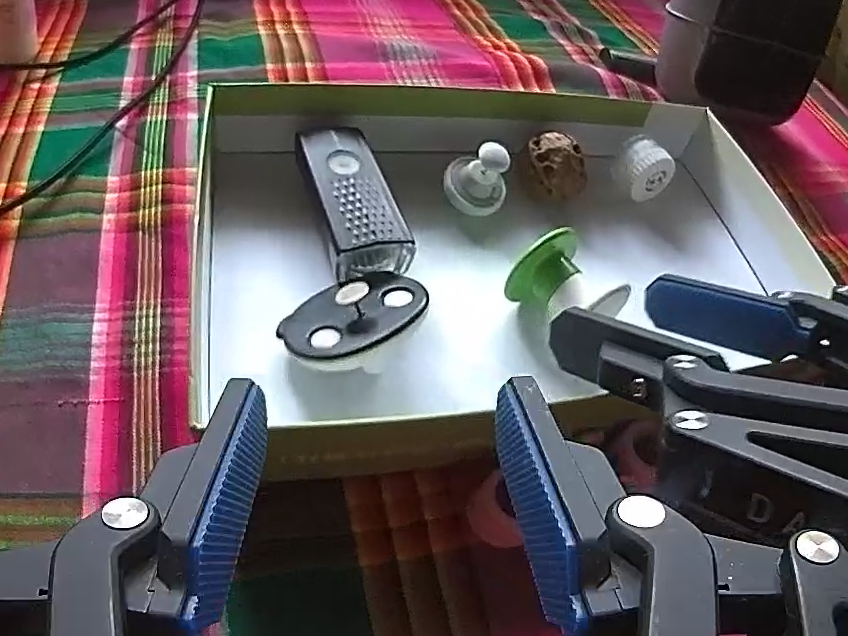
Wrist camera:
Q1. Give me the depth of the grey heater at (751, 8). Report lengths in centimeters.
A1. 28.6 centimeters

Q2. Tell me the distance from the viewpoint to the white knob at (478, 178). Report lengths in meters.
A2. 0.235 meters

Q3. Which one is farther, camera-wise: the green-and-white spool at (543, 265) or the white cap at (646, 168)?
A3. the white cap

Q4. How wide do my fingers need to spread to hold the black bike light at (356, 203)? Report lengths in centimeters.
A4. 2.6 centimeters

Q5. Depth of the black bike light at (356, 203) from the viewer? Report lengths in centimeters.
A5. 21.1 centimeters

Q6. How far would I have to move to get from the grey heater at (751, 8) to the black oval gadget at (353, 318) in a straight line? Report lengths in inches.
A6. 11.3 inches

